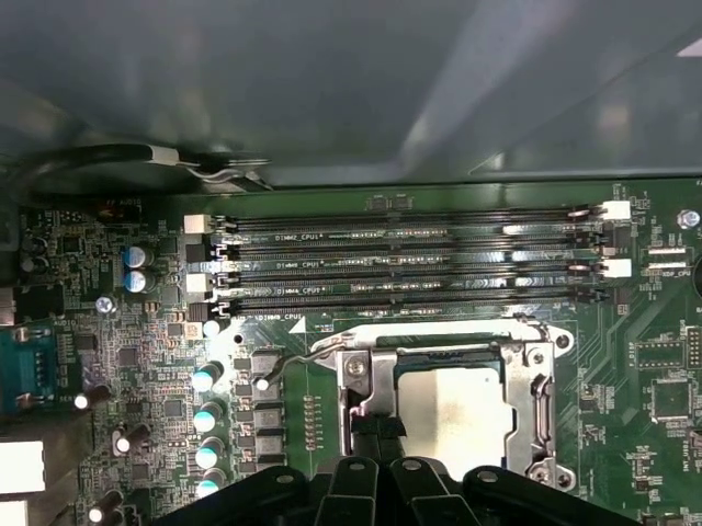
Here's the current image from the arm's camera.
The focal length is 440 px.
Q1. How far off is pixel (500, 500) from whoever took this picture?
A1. 10.2 cm.

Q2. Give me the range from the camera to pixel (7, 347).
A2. 15.7 cm.

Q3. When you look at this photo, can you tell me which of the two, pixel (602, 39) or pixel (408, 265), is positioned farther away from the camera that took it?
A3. Pixel (408, 265).

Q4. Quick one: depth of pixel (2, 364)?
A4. 15.5 cm.

